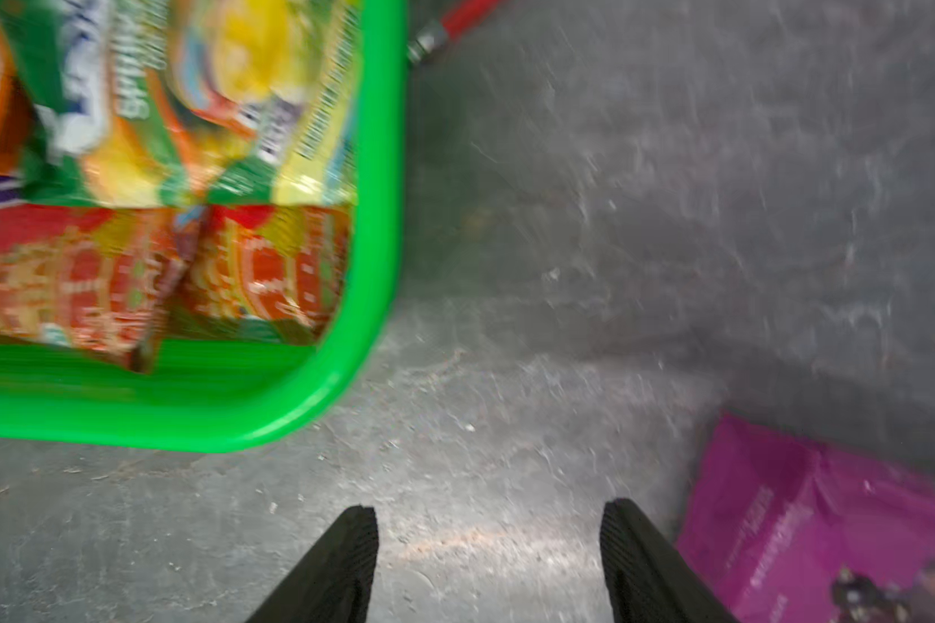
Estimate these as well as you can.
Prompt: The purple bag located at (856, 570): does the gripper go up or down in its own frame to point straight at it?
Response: The gripper should go down.

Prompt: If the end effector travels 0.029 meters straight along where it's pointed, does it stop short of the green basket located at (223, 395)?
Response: Yes.

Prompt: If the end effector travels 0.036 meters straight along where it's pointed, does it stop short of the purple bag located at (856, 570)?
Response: No.

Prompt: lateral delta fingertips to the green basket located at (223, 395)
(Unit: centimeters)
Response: Approximately 10.4 centimeters left.

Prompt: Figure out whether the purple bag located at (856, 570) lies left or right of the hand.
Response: For the purple bag located at (856, 570), it's right.

